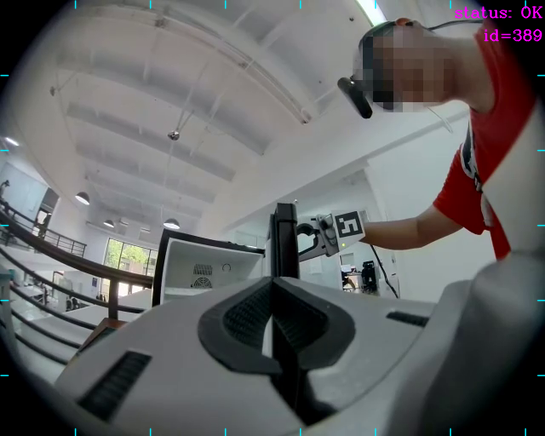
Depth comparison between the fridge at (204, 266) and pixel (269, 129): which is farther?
Pixel (269, 129).
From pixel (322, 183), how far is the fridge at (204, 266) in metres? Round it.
1.6 m.
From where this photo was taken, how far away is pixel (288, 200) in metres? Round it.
2.1 m.
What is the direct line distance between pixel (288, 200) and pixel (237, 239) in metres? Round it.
2.6 m.
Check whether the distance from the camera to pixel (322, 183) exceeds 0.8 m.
Yes.
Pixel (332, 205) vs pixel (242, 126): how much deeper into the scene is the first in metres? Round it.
1.1 m.
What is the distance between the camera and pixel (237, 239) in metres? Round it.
4.0 m.
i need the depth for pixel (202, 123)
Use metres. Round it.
2.0 m.
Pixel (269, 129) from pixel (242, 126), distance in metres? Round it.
0.5 m.
